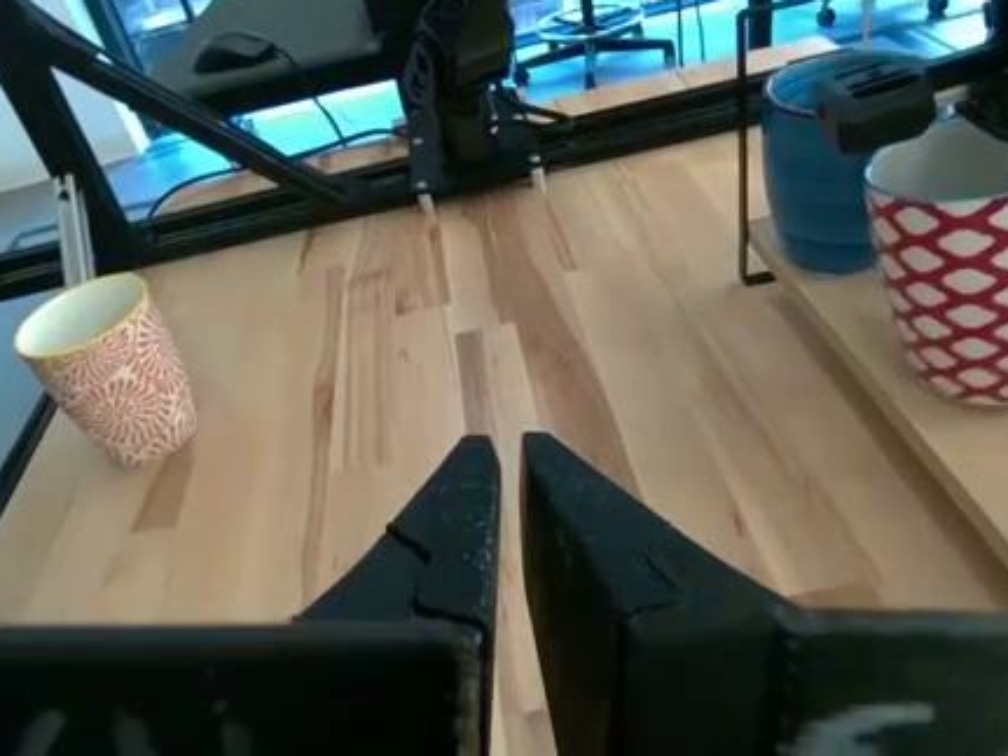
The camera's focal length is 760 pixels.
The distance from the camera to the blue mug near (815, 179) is 39.5 cm.
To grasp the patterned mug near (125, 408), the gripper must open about 7.8 cm.
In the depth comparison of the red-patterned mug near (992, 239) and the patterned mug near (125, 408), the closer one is the red-patterned mug.
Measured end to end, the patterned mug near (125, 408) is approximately 12.7 cm.
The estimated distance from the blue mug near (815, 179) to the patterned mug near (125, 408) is 42.2 cm.
